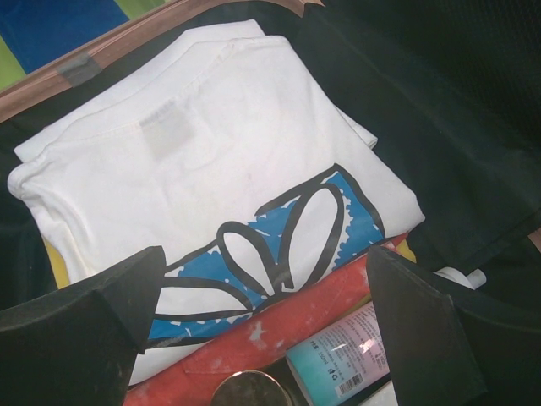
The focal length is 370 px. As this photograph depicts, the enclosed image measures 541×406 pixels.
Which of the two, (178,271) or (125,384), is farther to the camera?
(178,271)

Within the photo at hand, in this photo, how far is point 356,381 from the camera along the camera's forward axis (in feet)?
0.745

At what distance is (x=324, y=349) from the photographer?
23.2 cm

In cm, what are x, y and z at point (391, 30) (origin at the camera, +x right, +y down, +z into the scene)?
(10.2, -14.5, 30.8)

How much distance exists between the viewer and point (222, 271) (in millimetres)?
250

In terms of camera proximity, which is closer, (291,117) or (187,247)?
(187,247)

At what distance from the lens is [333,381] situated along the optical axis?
0.730 feet

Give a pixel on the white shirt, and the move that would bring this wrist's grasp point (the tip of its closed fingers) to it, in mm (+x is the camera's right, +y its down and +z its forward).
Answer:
(189, 161), offset (-61, -53, 139)

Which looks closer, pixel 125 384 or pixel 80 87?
pixel 125 384

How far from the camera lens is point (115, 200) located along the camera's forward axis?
0.933 ft

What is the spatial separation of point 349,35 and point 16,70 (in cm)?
46.1

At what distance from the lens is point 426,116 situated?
0.261 m

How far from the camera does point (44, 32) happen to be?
464mm

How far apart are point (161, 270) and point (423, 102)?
217mm

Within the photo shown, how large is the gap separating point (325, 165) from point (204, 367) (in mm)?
167

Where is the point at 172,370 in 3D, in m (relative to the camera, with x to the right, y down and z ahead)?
(-0.065, 0.111, 0.239)

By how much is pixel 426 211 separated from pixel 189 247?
0.589 ft

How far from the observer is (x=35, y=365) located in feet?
0.220
